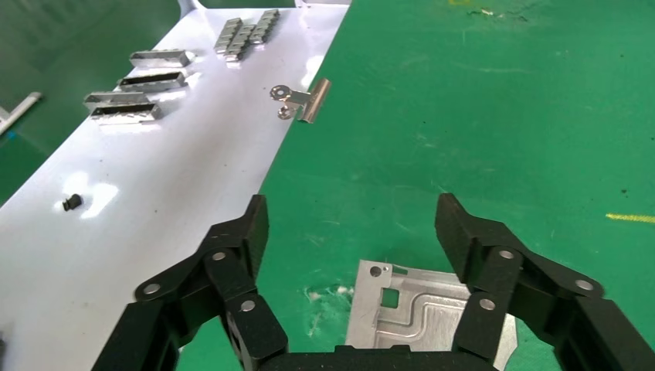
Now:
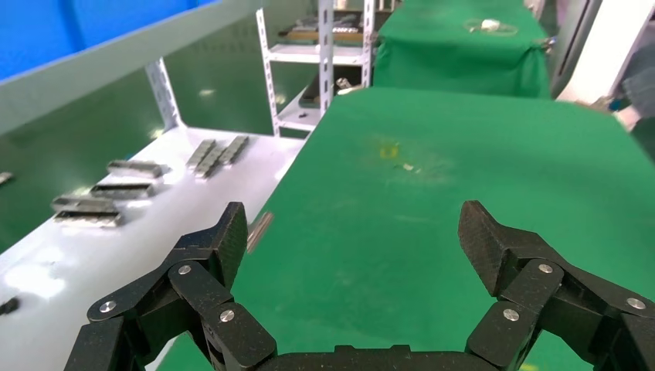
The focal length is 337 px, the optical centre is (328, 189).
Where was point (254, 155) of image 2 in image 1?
[288, 31]
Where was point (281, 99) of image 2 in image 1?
out of view
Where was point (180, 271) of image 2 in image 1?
on the gripper
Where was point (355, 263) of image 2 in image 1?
[438, 123]
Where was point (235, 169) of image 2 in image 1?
[269, 49]
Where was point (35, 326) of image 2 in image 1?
[101, 218]
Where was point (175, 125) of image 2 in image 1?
[193, 8]
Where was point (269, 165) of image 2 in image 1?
[307, 39]
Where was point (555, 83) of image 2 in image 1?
out of view
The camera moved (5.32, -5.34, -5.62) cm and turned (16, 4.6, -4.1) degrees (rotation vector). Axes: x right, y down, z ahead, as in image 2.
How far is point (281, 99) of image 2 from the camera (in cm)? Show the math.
Match in image 1: out of view, so can't triangulate
Depth ≈ 240.9 cm
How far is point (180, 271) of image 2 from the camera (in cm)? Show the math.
Match in image 1: it moves with the camera, so can't triangulate
Depth ≈ 10.7 cm
